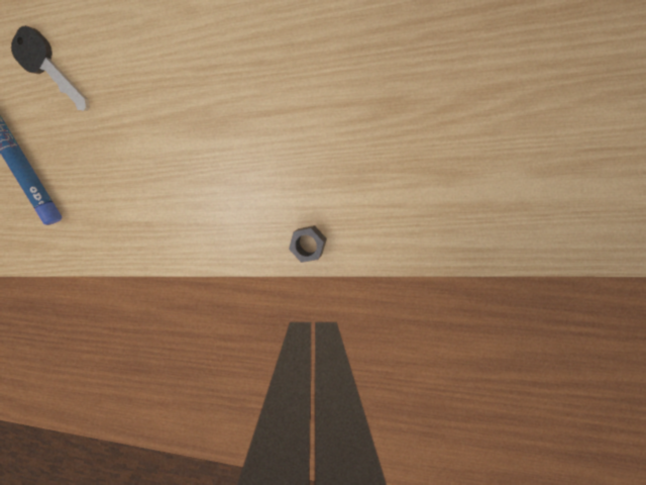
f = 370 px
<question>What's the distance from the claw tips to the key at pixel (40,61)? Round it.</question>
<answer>21 centimetres</answer>
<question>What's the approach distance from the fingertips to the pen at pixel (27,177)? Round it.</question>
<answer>11 centimetres</answer>
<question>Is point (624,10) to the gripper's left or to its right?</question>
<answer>right</answer>
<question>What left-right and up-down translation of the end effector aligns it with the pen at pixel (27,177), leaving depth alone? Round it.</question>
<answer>left 16 centimetres / up 3 centimetres</answer>
